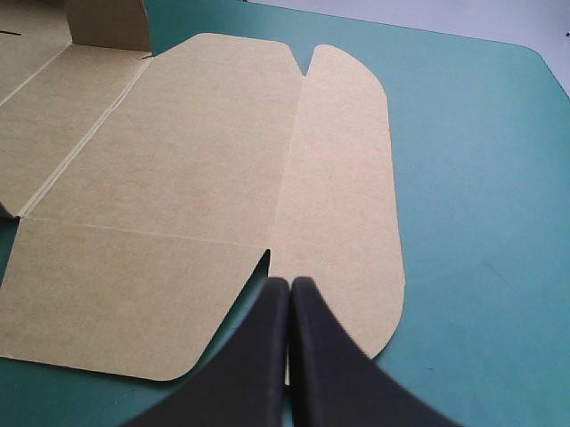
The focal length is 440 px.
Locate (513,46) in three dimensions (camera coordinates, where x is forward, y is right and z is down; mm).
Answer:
(687, 355, -226)

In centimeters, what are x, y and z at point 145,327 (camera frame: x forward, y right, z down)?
(27.4, -8.6, 8.4)

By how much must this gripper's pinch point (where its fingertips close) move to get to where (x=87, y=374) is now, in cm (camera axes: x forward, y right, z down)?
(12.9, -11.2, 7.0)

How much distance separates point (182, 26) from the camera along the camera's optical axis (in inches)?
23.98

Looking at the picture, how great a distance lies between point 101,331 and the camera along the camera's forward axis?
269 mm

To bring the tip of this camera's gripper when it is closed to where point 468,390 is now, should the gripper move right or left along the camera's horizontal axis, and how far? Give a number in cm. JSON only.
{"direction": "right", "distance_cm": 11.0}

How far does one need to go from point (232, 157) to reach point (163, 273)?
0.459 ft

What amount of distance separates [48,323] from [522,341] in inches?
12.04

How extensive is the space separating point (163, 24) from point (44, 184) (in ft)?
1.10

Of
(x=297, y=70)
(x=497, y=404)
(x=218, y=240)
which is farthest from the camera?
(x=297, y=70)

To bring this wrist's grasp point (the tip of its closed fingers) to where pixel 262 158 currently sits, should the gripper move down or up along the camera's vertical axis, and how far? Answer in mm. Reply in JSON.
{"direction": "up", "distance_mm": 64}

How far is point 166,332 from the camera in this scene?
27.4 centimetres

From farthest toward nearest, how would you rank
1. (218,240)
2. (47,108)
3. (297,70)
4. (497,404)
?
(297,70) > (47,108) > (218,240) > (497,404)

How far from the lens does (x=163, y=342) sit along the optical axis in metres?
0.27

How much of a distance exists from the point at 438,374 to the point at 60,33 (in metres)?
0.55

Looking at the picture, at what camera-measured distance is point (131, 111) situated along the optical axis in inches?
17.47

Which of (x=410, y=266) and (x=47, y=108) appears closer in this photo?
(x=410, y=266)

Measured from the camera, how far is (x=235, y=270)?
31.3 centimetres

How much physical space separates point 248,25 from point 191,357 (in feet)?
1.66

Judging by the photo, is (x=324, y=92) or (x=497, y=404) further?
(x=324, y=92)

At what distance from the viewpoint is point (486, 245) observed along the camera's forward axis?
0.36 m

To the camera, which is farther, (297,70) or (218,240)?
(297,70)

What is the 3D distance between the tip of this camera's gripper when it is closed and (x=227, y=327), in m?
0.17

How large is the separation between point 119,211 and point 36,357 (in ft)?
0.39

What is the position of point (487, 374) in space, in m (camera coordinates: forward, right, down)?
(0.278, 0.127, 0.114)

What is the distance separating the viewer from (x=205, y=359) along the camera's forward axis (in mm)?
266

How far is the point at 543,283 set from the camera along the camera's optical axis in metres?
0.34
